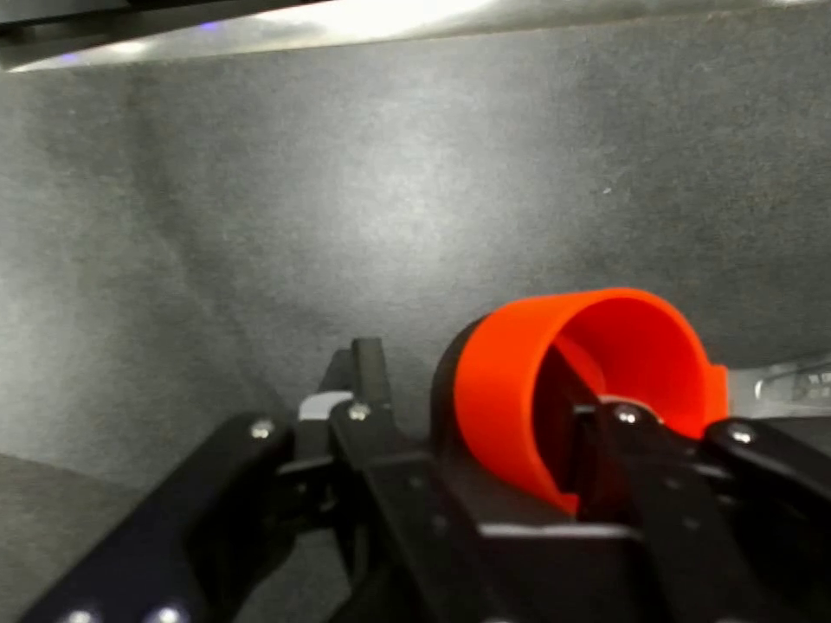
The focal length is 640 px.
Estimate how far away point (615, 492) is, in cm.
10.3
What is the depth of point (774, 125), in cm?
19.1
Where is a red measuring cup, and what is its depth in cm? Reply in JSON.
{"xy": [497, 382], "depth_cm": 14.9}
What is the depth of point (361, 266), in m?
0.177
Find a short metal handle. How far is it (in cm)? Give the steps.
Location: (799, 386)
Endpoints: (797, 358), (801, 417)
Apparent span = sqrt((801 - 797)^2 + (417 - 358)^2) = 59 px
Actual span: about 1.7 cm
Distance from the camera = focal length * actual span / apparent span = 640 * 1.7 / 59 = 18.4 cm
